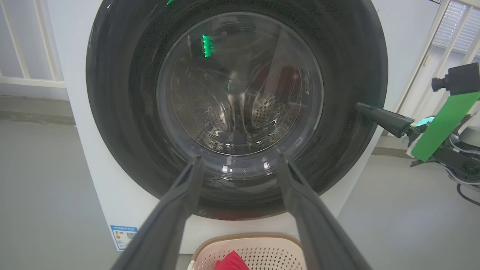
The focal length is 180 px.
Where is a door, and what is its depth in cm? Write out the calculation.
Pixel: (120, 112)
Edges: (91, 110), (356, 110)
Size in the image = 356 - 91 = 265 px
True size: about 44.2 cm
Distance from the camera = focal length * true size / size in the image = 180 * 44.2 / 265 = 30.0 cm
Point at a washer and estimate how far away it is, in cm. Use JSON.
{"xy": [111, 185], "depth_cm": 40.0}
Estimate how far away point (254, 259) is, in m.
0.52
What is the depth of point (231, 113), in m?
0.38
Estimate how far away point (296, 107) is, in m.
0.36
